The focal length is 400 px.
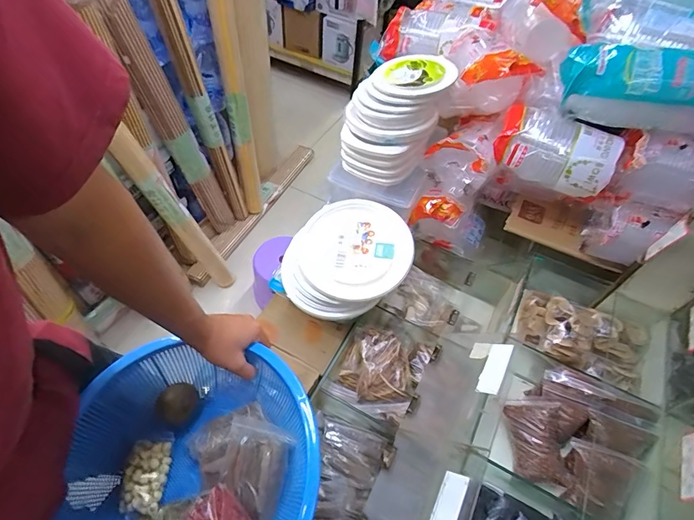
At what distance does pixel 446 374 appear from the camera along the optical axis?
735 millimetres

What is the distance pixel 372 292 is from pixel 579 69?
47.6 centimetres

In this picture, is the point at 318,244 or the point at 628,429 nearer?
the point at 628,429

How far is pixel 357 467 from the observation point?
675 millimetres

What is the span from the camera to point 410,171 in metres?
0.829

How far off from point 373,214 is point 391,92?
224 millimetres

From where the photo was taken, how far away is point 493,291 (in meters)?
0.882

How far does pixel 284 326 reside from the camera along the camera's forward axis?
877 mm

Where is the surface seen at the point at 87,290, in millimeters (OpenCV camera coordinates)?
(-875, 104, 1358)

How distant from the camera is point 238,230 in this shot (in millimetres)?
1735

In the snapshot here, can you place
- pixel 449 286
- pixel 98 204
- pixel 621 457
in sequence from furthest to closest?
1. pixel 449 286
2. pixel 621 457
3. pixel 98 204

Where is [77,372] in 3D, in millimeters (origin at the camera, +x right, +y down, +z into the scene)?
(-331, 138, 494)

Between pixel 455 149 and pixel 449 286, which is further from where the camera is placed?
pixel 449 286

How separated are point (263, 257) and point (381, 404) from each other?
826mm

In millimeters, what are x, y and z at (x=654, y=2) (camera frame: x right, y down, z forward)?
(517, -434, 676)

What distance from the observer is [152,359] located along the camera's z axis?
61.4 cm

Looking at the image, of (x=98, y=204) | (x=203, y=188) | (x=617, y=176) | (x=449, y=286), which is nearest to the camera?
(x=98, y=204)

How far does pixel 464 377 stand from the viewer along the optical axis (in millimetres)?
727

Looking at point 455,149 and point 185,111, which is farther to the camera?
point 185,111

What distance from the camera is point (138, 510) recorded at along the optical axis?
540 millimetres

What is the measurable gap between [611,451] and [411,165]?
1.908ft

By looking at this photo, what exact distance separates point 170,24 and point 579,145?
3.563 feet

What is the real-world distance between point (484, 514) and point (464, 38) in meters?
0.830
